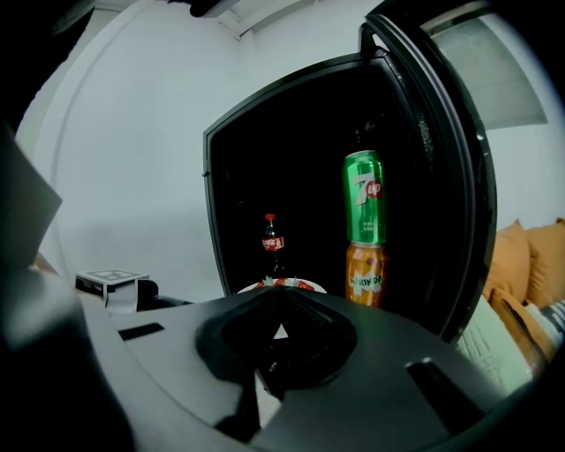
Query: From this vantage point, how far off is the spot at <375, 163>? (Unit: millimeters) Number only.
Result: 132
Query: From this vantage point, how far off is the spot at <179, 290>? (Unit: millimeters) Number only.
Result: 460
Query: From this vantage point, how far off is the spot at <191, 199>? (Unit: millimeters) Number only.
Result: 529
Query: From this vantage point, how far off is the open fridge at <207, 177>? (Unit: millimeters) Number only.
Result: 259
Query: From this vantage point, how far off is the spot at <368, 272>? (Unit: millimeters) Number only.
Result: 144
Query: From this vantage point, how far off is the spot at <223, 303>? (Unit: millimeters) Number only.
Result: 70
